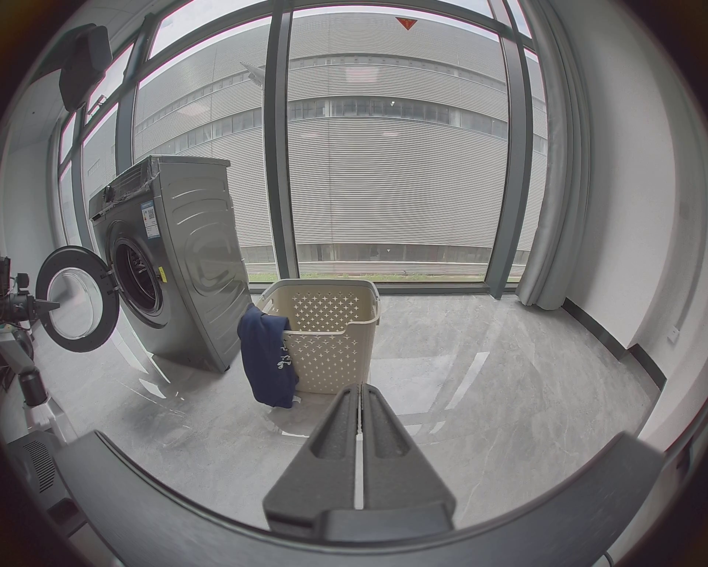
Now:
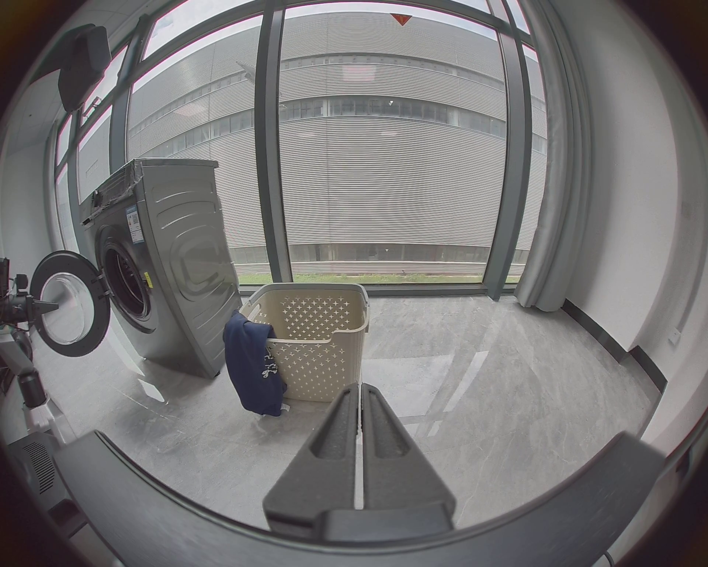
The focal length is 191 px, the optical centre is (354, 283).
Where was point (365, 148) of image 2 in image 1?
[371, 150]
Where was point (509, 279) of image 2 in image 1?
[510, 279]
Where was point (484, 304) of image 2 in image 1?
[486, 302]
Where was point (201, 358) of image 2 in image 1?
[212, 353]
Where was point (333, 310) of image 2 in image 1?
[343, 305]
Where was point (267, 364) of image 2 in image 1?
[283, 355]
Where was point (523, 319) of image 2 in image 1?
[524, 316]
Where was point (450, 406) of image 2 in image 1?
[454, 400]
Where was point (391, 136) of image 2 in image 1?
[394, 137]
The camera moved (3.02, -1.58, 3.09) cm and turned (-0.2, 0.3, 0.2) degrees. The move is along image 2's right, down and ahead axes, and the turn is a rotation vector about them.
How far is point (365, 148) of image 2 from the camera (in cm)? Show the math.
Same point in image 1: (371, 150)
Lens distortion: too large to triangulate
Depth ≈ 94.6 cm
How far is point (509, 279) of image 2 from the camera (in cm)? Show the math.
Same point in image 1: (510, 279)
Lens distortion: too large to triangulate
Depth ≈ 123.2 cm
